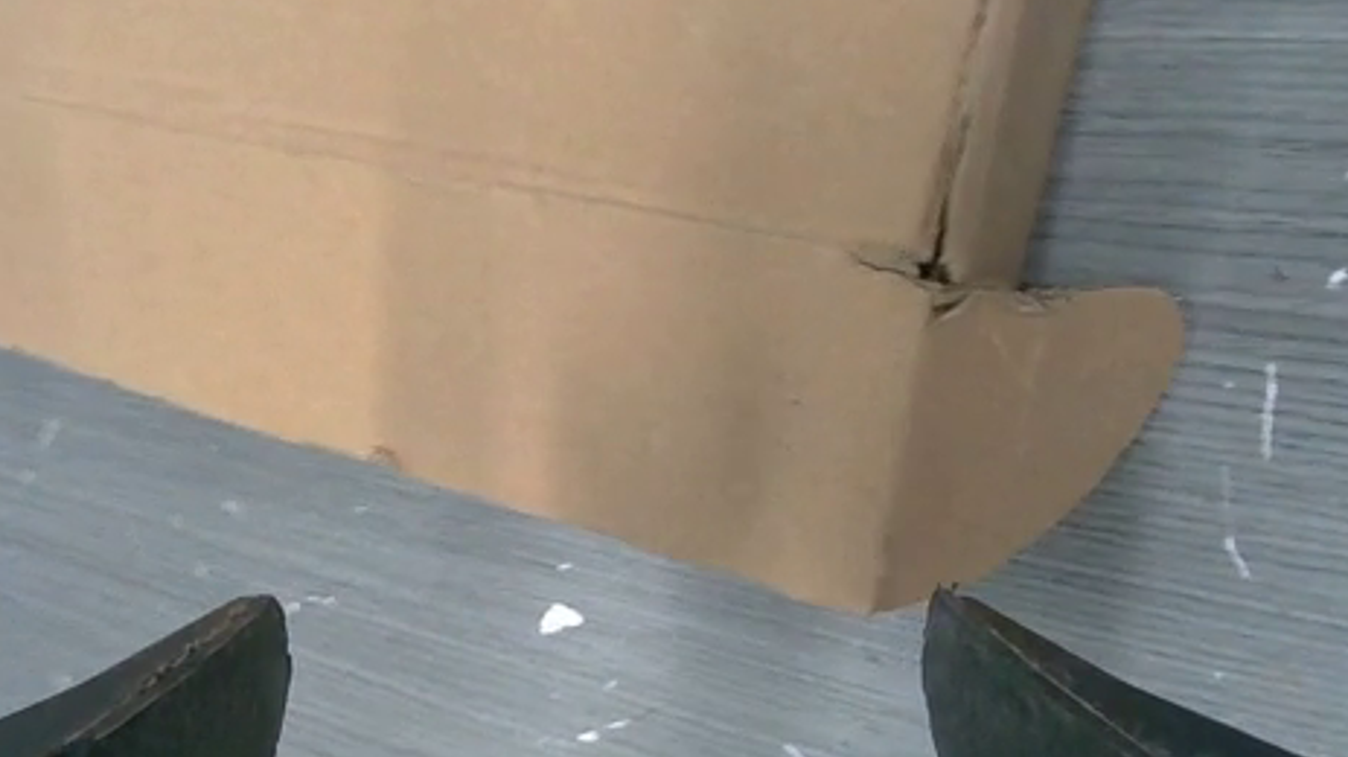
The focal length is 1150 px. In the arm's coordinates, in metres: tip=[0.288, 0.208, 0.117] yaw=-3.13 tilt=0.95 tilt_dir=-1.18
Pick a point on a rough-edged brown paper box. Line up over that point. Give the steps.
Rough-edged brown paper box: at (551, 144)
Where the gripper would land: (743, 577)
Offset right in the picture ~ -0.029 m
Offset up in the picture ~ 0.074 m
Picture right, in the arm's axes = (cos(yaw), sin(yaw)) = (cos(-3.13), sin(-3.13)) = (-1.000, -0.012)
Picture up, in the arm's axes = (-sin(yaw), cos(yaw)) = (0.012, -1.000)
Move = offset right * picture right + offset up * picture up = -0.029 * (-1.000, -0.012) + 0.074 * (0.012, -1.000) = (0.030, -0.074) m
Target = tip + move = (0.288, 0.208) + (0.030, -0.074) = (0.318, 0.134) m
Distance to move = sqrt(0.030**2 + (-0.074)**2) = 0.080 m
Already lined up (within 0.02 m)? 0.080 >= 0.02, so no
